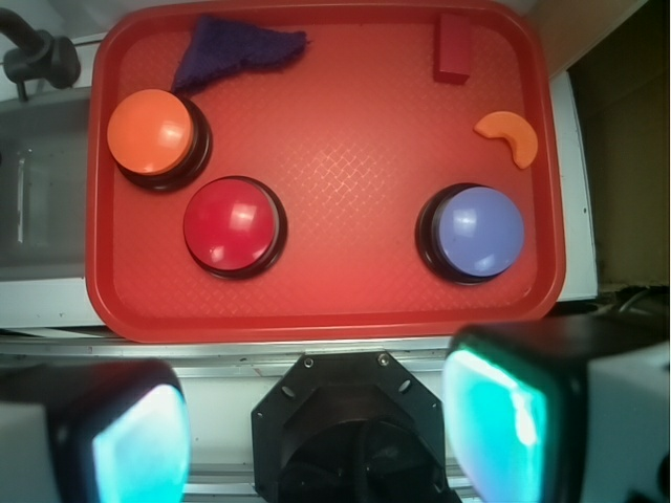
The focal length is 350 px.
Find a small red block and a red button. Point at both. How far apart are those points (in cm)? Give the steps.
Small red block: pixel (453, 47), depth ≈ 30.0 cm
Red button: pixel (233, 223), depth ≈ 25.7 cm
Offset across the image ≈ 24.8 cm
Depth offset = 30.0 - 25.7 = 4.3 cm
Straight-line distance = √(offset across the image² + depth offset²) = √(24.8² + 4.3²) = 25.2 cm
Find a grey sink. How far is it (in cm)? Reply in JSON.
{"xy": [42, 209], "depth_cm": 30.0}
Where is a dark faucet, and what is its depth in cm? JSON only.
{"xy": [37, 51], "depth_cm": 26.5}
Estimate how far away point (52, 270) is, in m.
0.295
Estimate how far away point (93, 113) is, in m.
0.283
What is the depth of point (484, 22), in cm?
30.9
